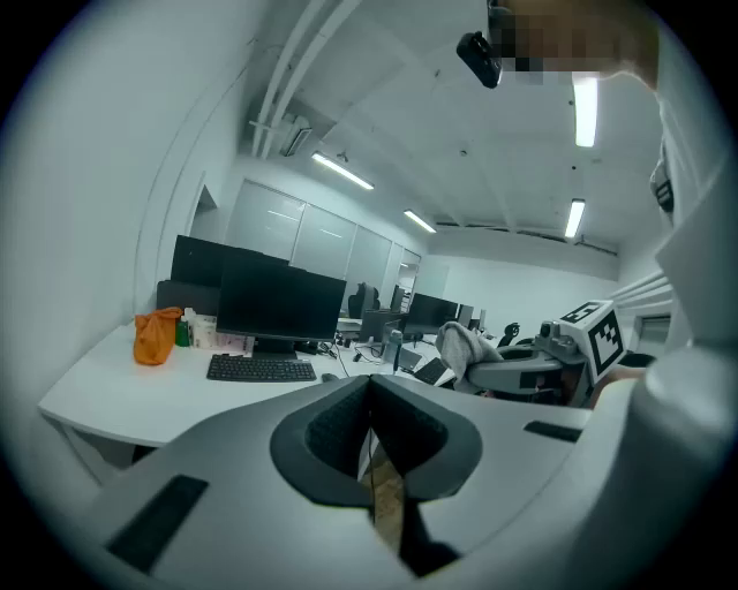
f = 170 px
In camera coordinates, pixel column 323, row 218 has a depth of three hundred twenty-one centimetres.
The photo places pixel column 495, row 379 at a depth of fifteen centimetres.
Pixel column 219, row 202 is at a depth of two hundred five centimetres.
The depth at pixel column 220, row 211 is two hundred nine centimetres.
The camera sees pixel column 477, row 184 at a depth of two hundred seventy-nine centimetres.
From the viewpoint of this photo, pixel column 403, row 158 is two hundred seventy-two centimetres away.
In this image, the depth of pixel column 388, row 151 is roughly two hundred fifty-two centimetres.
